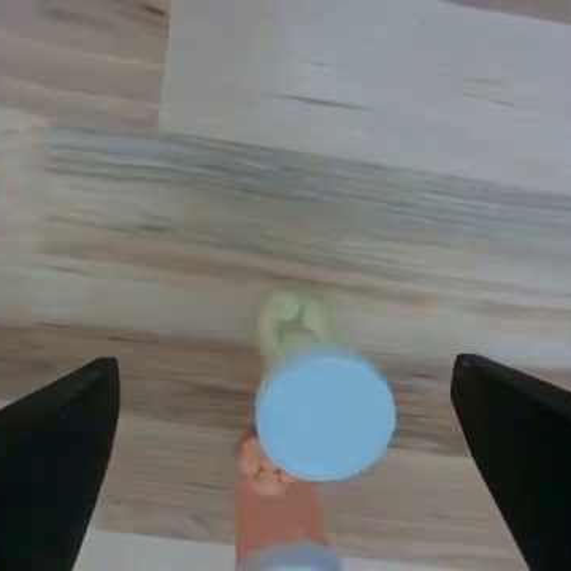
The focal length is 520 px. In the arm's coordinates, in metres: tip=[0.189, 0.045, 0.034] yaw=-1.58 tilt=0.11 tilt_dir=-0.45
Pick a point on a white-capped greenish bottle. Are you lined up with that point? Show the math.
White-capped greenish bottle: pixel (322, 414)
Going straight down, the gripper lands at: (286, 379)
Gap right in the image ≈ 0.005 m
Gap up in the image ≈ -0.001 m
Image right, in the arm's axes = (cos(yaw), sin(yaw)) = (cos(-1.58), sin(-1.58)) = (-0.009, -1.000)
Image up, in the arm's axes = (-sin(yaw), cos(yaw)) = (1.000, -0.009)
Move = gap right × image right + gap up × image up = 0.005 × (-0.009, -1.000) + (-0.001) × (1.000, -0.009) = (-0.001, -0.005) m
New position = tip + move = (0.189, 0.045) + (-0.001, -0.005) = (0.188, 0.040) m
Distance to move = √((-0.001)² + (-0.005)²) = 0.005 m
Lined up (within 0.02 m)? 0.005 < 0.02, so yes
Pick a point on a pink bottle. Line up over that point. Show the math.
Pink bottle: pixel (267, 506)
Going straight down, the gripper lands at: (286, 379)
Gap right in the image ≈ -0.003 m
Gap up in the image ≈ -0.045 m
Image right, in the arm's axes = (cos(yaw), sin(yaw)) = (cos(-1.58), sin(-1.58)) = (-0.009, -1.000)
Image up, in the arm's axes = (-sin(yaw), cos(yaw)) = (1.000, -0.009)
Move = gap right × image right + gap up × image up = -0.003 × (-0.009, -1.000) + (-0.045) × (1.000, -0.009) = (-0.045, 0.003) m
New position = tip + move = (0.189, 0.045) + (-0.045, 0.003) = (0.144, 0.048) m
Distance to move = √((-0.045)² + 0.003²) = 0.045 m
Lined up already (within 0.02 m)? 0.045 ≥ 0.02, so no
